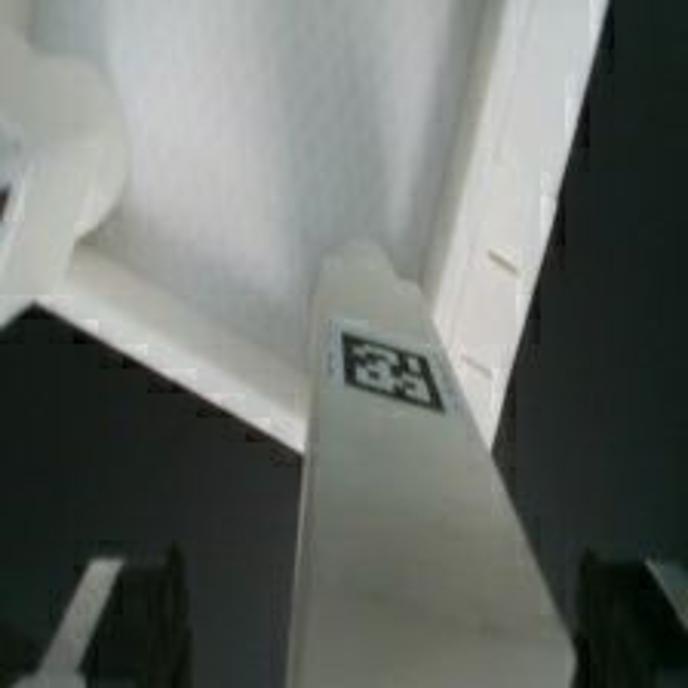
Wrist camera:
Operator: Camera distance of the point at (198,339)? No need to be exact.
Robot: ~17 centimeters
Operator: Verify: the point at (238,367) has smaller depth from the camera than the point at (425,511).
Robot: no
Operator: Tell me the distance from the viewpoint to the point at (529,314). No need to be exact.
Robot: ~18 centimeters
Operator: Give the 3D distance separating the point at (529,314) and the point at (198,339). No need to be exact.
Robot: ~12 centimeters
Operator: The point at (317,87) — depth? No need to be exact.
Robot: ~17 centimeters
Operator: Need depth of the point at (646,53) from the camera. No need to be exact.
Robot: ~17 centimeters
